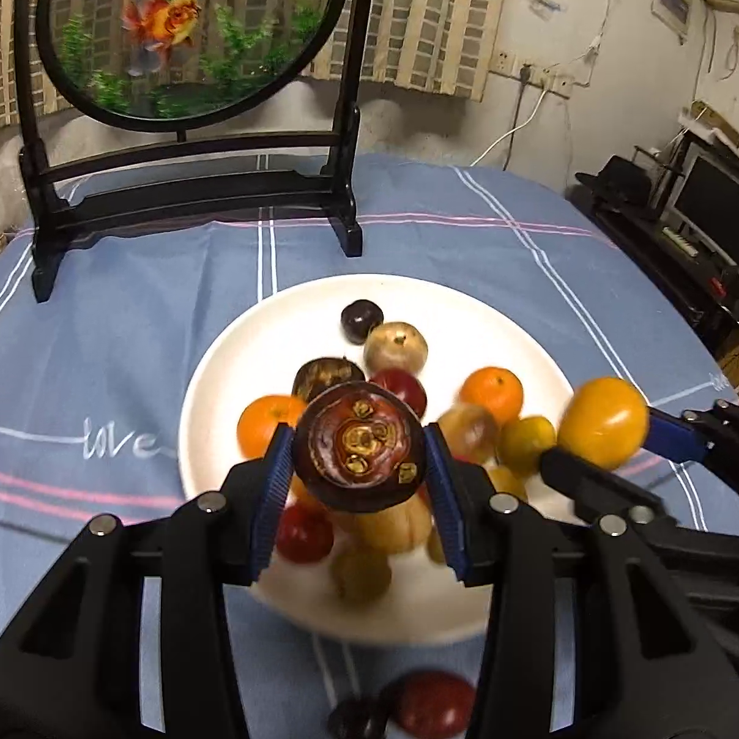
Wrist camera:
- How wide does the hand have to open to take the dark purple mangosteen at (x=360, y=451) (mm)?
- 38 mm
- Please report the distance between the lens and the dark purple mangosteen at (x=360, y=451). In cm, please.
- 10 cm
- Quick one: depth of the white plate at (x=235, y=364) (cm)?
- 23 cm
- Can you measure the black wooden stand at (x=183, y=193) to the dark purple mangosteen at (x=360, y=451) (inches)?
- 14 in
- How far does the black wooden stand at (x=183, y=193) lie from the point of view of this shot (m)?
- 0.35 m
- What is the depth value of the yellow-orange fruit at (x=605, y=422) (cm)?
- 11 cm
